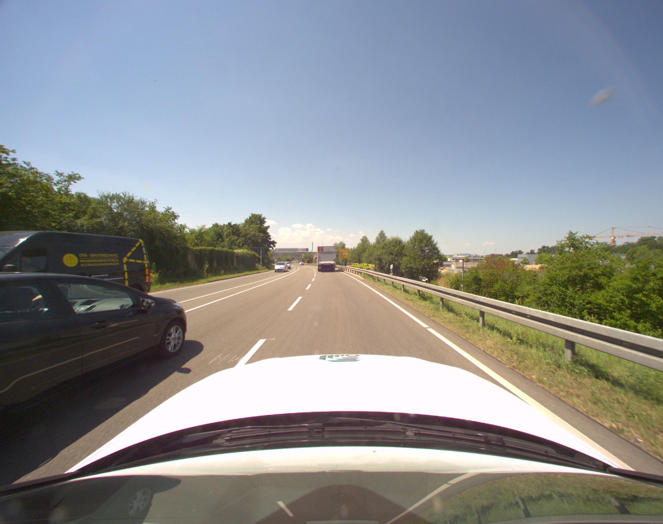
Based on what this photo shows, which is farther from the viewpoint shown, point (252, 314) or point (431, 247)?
point (431, 247)

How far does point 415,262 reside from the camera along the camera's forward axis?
40.2m

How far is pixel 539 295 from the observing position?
16.3m

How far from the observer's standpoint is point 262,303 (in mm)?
9080

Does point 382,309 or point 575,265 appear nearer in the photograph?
point 382,309

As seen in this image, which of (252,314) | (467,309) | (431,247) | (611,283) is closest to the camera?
(467,309)

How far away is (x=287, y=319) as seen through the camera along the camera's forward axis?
6.51 metres

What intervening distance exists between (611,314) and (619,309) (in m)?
1.39

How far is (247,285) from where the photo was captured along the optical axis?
1629cm

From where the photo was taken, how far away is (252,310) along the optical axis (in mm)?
7795

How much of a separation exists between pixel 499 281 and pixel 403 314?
18066mm

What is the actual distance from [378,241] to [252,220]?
2936 centimetres

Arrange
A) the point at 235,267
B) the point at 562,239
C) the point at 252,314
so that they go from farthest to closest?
1. the point at 235,267
2. the point at 562,239
3. the point at 252,314

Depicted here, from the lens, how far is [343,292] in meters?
11.9

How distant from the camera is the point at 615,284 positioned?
11.9 meters

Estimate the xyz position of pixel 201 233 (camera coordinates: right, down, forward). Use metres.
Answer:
(-20.63, -4.09, 38.01)

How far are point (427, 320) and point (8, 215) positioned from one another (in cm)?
1771

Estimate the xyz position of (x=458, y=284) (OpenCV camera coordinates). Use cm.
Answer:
(1200, 232, 2434)

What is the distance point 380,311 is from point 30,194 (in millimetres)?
16560

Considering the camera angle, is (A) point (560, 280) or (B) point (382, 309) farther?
(A) point (560, 280)

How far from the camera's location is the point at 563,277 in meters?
14.6

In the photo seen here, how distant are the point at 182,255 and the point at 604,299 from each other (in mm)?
29039

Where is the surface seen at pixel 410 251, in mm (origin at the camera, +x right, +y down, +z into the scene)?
(12090, -1490, 40384)
